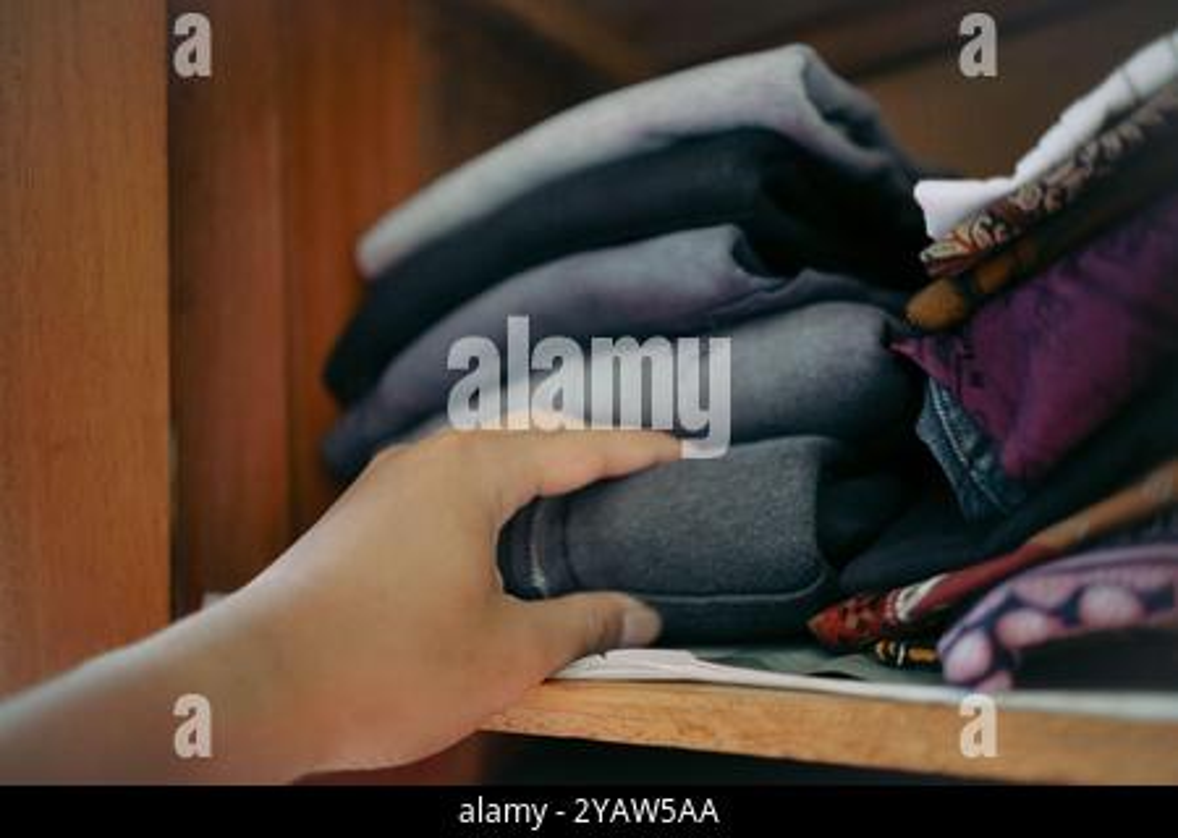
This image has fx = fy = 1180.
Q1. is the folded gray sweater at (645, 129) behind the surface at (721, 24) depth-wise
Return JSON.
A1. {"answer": false}

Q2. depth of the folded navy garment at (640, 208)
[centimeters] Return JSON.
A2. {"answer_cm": 53}

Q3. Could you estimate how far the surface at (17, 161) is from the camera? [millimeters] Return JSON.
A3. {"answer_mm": 474}

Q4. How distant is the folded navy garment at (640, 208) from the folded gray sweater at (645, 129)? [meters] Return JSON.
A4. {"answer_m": 0.04}

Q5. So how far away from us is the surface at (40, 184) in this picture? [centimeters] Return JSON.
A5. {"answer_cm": 48}

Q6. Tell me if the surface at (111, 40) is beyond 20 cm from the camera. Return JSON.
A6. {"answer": true}

